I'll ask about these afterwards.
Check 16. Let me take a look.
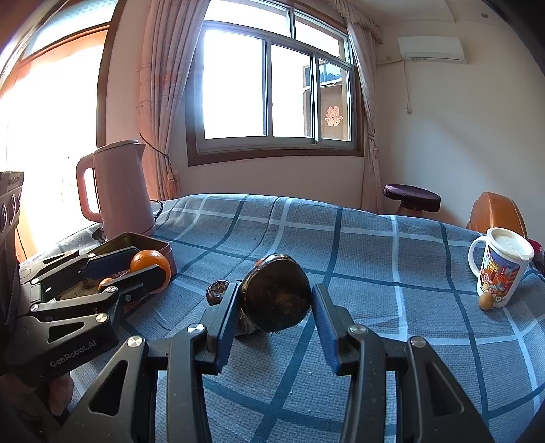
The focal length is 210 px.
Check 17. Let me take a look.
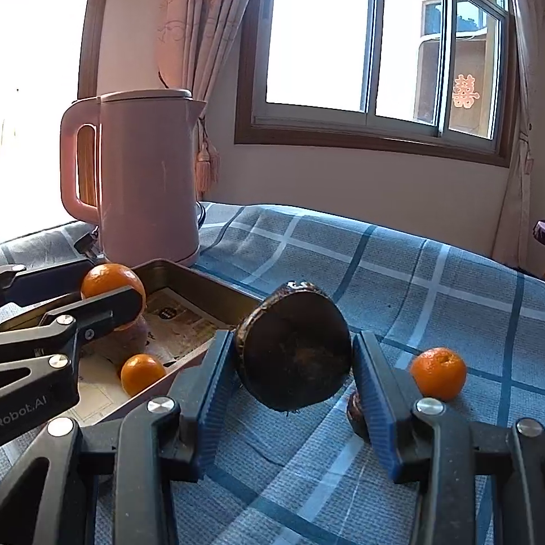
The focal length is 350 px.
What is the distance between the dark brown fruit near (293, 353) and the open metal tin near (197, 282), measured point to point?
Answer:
0.24 m.
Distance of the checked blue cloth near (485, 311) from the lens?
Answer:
0.34 m.
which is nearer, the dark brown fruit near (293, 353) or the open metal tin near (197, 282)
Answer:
The dark brown fruit.
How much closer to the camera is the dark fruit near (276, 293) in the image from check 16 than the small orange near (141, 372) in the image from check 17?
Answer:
0.10 m.
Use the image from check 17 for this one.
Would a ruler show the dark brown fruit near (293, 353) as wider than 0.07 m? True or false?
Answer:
False.
